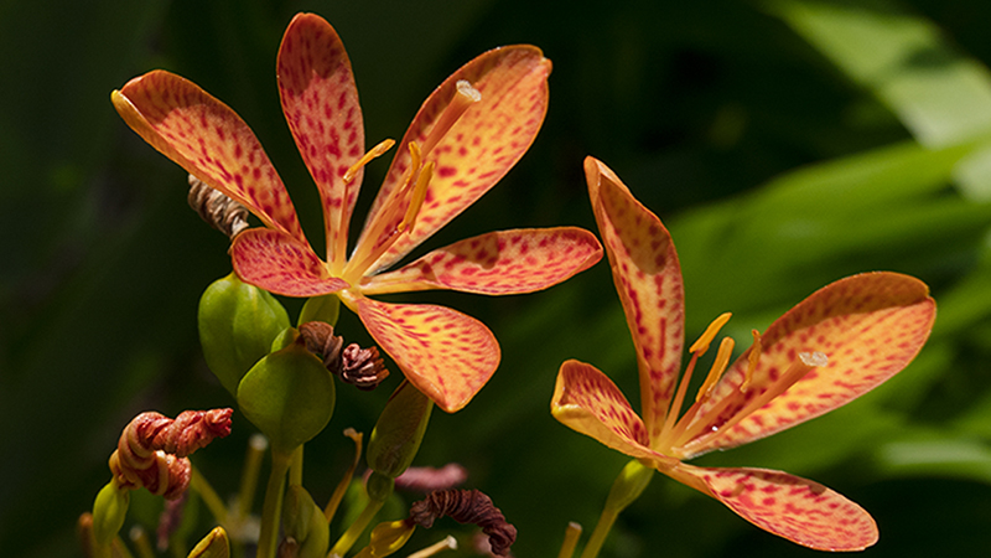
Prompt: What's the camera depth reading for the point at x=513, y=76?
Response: 15.2 cm.

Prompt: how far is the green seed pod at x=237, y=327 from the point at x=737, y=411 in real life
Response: 5.5 cm.

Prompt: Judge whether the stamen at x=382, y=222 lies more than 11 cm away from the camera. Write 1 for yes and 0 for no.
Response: 1

